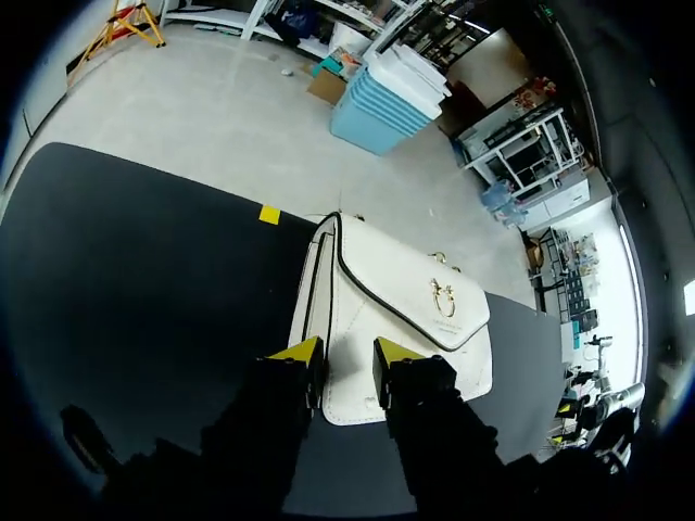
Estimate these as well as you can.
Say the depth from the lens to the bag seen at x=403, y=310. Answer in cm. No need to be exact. 14 cm
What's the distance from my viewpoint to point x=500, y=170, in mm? 3104 mm
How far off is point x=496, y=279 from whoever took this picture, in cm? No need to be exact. 234 cm
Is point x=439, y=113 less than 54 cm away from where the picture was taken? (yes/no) no
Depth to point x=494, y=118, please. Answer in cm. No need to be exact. 231 cm
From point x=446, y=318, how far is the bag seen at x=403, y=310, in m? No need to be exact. 0.05 m
